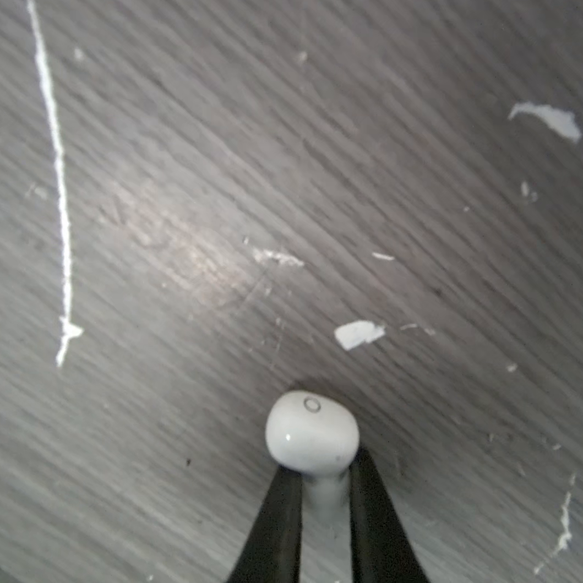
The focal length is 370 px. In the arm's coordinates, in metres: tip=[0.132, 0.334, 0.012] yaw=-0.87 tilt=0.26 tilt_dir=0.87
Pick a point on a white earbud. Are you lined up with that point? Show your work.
White earbud: at (313, 430)
Spot straight below the gripper: (323, 468)
Gap right in the image ≈ -0.002 m
Gap up in the image ≈ 0.016 m
Image right, in the arm's axes = (cos(yaw), sin(yaw)) = (cos(-0.87), sin(-0.87)) = (0.645, -0.764)
Image up, in the arm's axes = (-sin(yaw), cos(yaw)) = (0.764, 0.645)
Move = gap right × image right + gap up × image up = -0.002 × (0.645, -0.764) + 0.016 × (0.764, 0.645) = (0.011, 0.012) m
New position = tip + move = (0.132, 0.334) + (0.011, 0.012) = (0.143, 0.346) m
Distance to move = √(0.011² + 0.012²) = 0.016 m
Lined up (within 0.02 m)? 0.016 < 0.02, so yes
